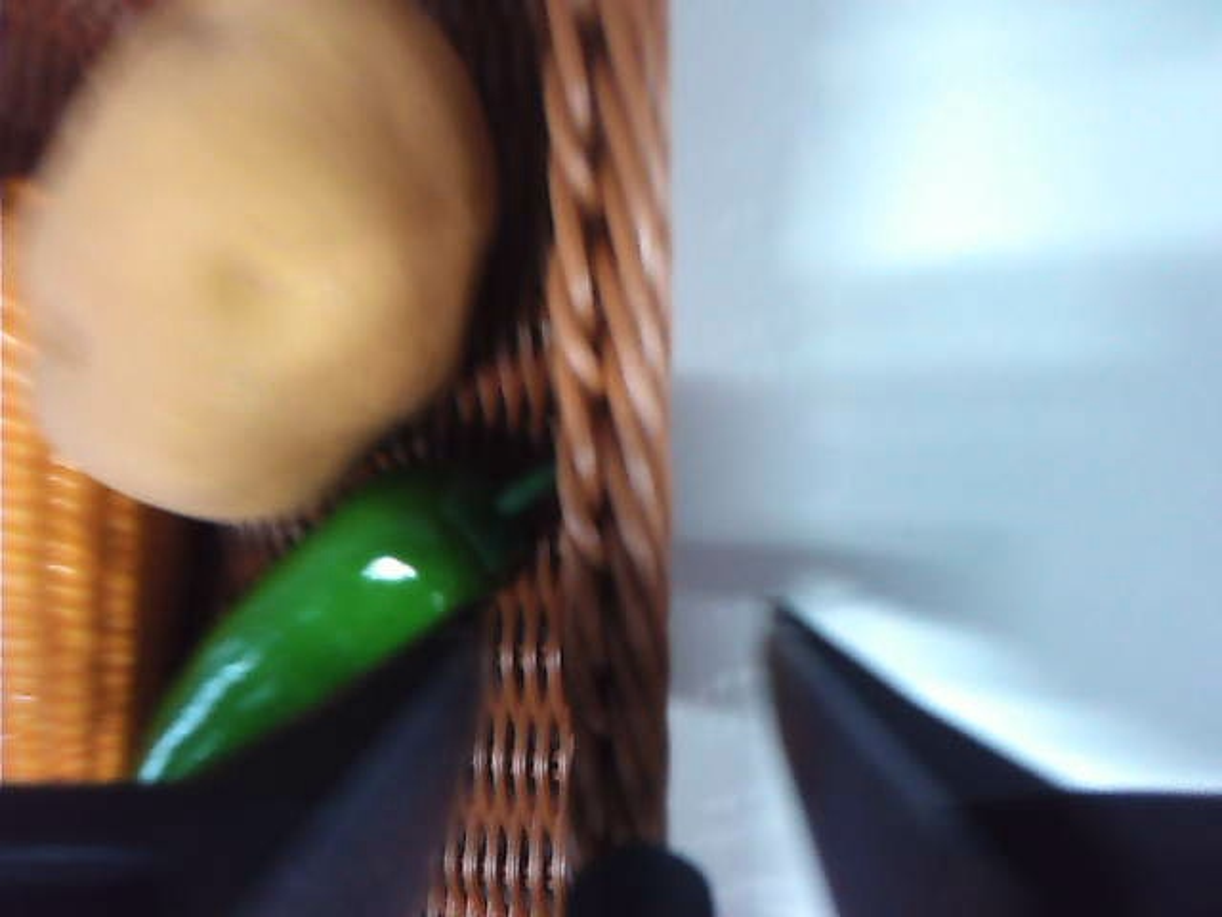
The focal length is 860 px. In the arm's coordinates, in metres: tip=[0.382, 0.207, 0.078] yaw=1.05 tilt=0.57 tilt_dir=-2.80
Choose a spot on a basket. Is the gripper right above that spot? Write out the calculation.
Basket: pixel (566, 377)
Spot straight below the gripper: (633, 662)
Gap right in the picture ≈ -0.005 m
Gap up in the picture ≈ 0.040 m
Picture right, in the arm's axes = (cos(yaw), sin(yaw)) = (cos(1.05), sin(1.05)) = (0.498, 0.867)
Picture up, in the arm's axes = (-sin(yaw), cos(yaw)) = (-0.867, 0.498)
Move = gap right × picture right + gap up × picture up = -0.005 × (0.498, 0.867) + 0.040 × (-0.867, 0.498) = (-0.037, 0.016) m
New position = tip + move = (0.382, 0.207) + (-0.037, 0.016) = (0.345, 0.223) m
Distance to move = √((-0.037)² + 0.016²) = 0.040 m
Lined up (within 0.02 m)? 0.040 ≥ 0.02, so no
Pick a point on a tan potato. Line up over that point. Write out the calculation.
Tan potato: pixel (260, 224)
Spot straight below the gripper: (633, 662)
Gap right in the picture ≈ -0.041 m
Gap up in the picture ≈ 0.059 m
Picture right, in the arm's axes = (cos(yaw), sin(yaw)) = (cos(1.05), sin(1.05)) = (0.498, 0.867)
Picture up, in the arm's axes = (-sin(yaw), cos(yaw)) = (-0.867, 0.498)
Move = gap right × picture right + gap up × picture up = -0.041 × (0.498, 0.867) + 0.059 × (-0.867, 0.498) = (-0.072, -0.006) m
New position = tip + move = (0.382, 0.207) + (-0.072, -0.006) = (0.310, 0.201) m
Distance to move = √((-0.072)² + (-0.006)²) = 0.072 m
Lined up before moving (within 0.02 m)? 0.072 ≥ 0.02, so no
